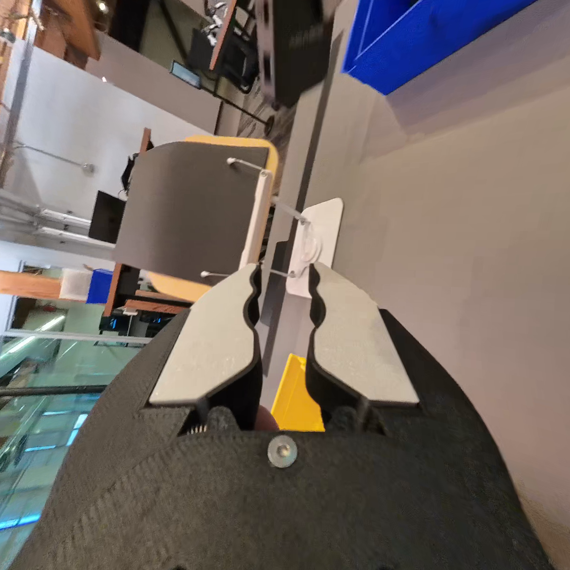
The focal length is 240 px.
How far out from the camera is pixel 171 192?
1.712ft

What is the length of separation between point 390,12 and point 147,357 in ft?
2.20

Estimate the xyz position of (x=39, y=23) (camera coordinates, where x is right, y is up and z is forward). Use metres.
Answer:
(-3.248, 3.447, 3.158)

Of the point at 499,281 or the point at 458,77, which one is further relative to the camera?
the point at 458,77

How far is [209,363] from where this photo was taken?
71 mm

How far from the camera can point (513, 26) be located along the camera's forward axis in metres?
0.29

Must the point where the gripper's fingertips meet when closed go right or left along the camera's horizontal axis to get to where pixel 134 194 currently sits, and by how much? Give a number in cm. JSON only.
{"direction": "left", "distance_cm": 38.0}

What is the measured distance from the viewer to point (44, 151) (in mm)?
3452

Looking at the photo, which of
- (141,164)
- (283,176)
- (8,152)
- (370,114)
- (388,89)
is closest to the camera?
(388,89)

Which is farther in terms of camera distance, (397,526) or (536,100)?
(536,100)

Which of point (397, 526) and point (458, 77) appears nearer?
point (397, 526)

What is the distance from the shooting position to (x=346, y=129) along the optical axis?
544 millimetres

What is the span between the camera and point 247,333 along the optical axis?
82 millimetres

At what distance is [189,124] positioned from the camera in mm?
4266

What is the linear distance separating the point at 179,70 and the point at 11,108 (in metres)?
2.51

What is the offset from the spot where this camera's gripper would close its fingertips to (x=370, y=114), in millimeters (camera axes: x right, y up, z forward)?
(173, 334, 340)

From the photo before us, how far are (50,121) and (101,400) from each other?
5315 mm

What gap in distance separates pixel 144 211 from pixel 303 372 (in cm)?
50.9

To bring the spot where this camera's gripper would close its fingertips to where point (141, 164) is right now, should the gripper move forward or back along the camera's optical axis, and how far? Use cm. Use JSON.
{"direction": "forward", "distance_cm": 45.8}

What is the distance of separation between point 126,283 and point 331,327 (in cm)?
180.3

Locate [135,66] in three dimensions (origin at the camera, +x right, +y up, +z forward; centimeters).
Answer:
(-298.6, 438.2, 478.7)

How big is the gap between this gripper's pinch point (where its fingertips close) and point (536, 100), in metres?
0.35

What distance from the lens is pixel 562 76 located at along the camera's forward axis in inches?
9.68

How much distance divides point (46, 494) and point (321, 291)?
23.043 ft

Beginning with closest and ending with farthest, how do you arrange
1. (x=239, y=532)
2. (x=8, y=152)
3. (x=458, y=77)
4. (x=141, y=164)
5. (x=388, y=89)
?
(x=239, y=532) → (x=458, y=77) → (x=388, y=89) → (x=141, y=164) → (x=8, y=152)

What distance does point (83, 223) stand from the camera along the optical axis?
11.788 ft

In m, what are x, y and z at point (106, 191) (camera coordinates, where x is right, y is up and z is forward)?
(-2.844, 1.499, 3.815)
